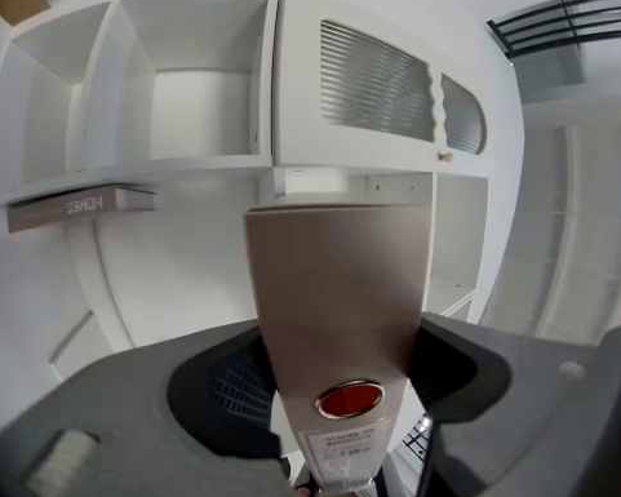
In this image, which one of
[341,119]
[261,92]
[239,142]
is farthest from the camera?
[239,142]

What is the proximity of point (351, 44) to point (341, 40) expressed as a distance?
19mm

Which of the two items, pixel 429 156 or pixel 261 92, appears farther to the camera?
pixel 429 156

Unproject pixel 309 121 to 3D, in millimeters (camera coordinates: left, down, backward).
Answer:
(7, -162, -221)

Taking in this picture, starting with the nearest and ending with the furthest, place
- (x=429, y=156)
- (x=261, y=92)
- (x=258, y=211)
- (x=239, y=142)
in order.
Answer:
(x=258, y=211) < (x=261, y=92) < (x=429, y=156) < (x=239, y=142)

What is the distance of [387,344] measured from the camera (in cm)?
7.4

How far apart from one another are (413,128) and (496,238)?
4.893ft

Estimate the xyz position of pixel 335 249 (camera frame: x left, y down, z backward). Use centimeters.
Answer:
(-0.8, 0.1, -6.5)

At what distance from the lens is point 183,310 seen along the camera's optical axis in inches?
19.38

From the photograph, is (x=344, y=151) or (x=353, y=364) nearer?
(x=353, y=364)

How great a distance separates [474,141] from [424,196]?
26.1 cm

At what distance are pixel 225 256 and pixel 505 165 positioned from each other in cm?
189.0

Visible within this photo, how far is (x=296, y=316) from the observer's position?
0.235 feet

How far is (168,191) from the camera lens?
0.402 metres

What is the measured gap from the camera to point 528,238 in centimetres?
179.8

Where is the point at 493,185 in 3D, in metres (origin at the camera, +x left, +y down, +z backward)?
(-1.229, -0.402, -0.913)

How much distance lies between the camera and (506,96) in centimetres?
83.2

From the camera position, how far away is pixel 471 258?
0.549m

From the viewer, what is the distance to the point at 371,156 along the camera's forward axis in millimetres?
264

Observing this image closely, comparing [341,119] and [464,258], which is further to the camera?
[464,258]

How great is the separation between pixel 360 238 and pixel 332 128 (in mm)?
232

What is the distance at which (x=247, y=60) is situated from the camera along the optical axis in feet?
1.050
